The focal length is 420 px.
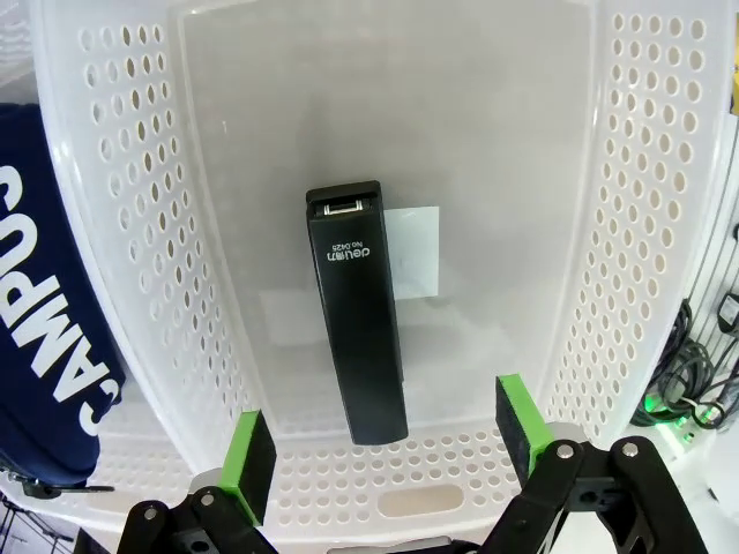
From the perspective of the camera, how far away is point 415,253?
20.2cm

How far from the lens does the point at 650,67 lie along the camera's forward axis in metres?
0.124

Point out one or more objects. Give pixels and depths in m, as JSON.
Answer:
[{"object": "navy pouch", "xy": [46, 347], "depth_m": 0.160}, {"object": "black stapler", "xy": [356, 315], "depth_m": 0.166}]

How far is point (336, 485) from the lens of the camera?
24.3 centimetres

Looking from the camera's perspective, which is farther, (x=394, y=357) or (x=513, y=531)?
(x=394, y=357)

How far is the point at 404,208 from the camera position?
18.9 centimetres

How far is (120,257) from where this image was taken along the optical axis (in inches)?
4.78

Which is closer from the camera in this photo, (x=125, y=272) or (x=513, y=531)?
(x=513, y=531)

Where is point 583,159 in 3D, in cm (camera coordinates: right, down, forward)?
(10.3, -6.0, 18.0)

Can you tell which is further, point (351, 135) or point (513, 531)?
point (351, 135)

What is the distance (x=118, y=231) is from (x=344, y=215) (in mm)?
81

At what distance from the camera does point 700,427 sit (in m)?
0.462

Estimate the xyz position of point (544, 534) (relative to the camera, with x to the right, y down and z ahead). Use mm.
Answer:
(35, 50, 68)

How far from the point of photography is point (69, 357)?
0.574 ft

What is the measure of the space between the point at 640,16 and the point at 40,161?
26.6 centimetres

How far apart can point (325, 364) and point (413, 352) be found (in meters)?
0.051

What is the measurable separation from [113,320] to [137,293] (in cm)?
1.3

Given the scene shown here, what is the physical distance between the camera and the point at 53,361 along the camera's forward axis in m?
0.164
